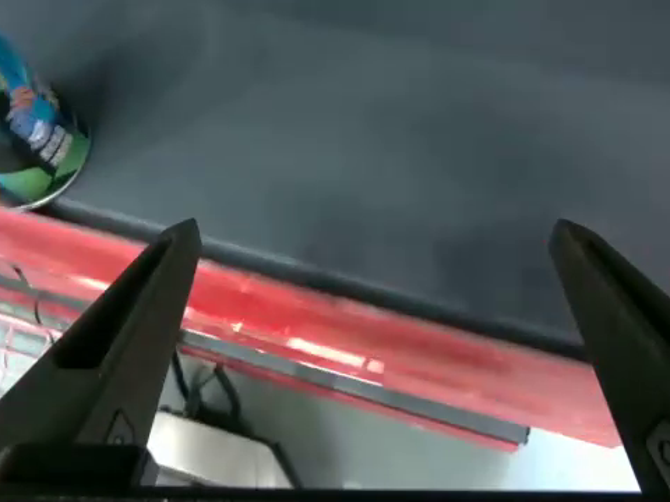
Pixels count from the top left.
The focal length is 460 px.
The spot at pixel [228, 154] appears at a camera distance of 0.227 m.
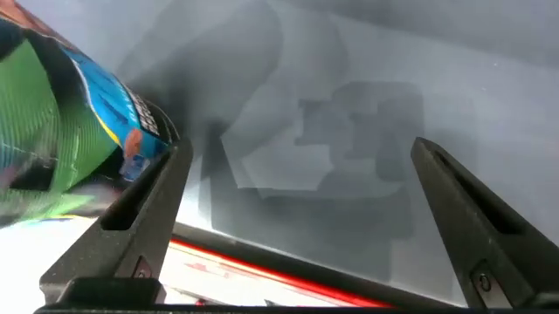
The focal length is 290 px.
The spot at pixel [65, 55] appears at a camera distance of 0.084 m.
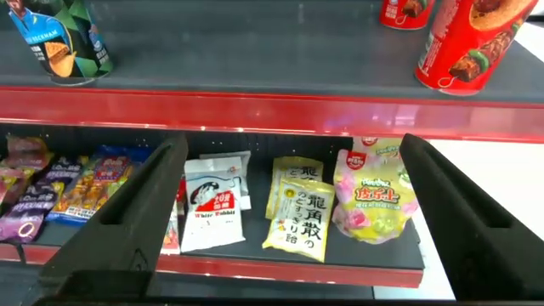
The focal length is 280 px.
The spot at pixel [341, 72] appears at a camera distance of 0.302 m.
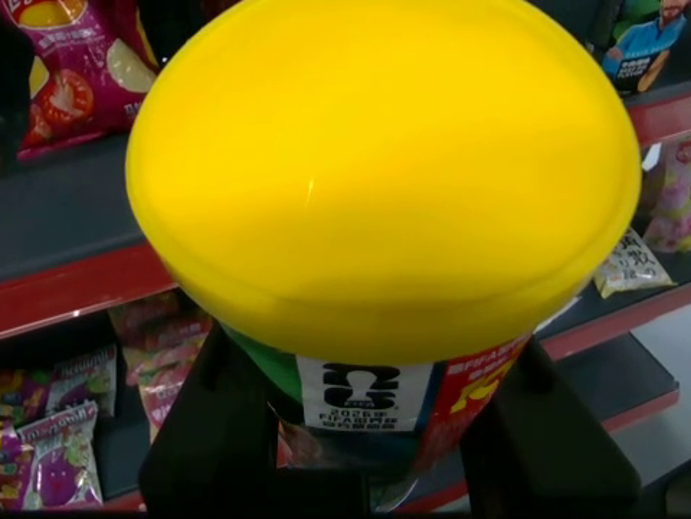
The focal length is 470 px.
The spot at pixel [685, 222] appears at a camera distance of 0.853 m.
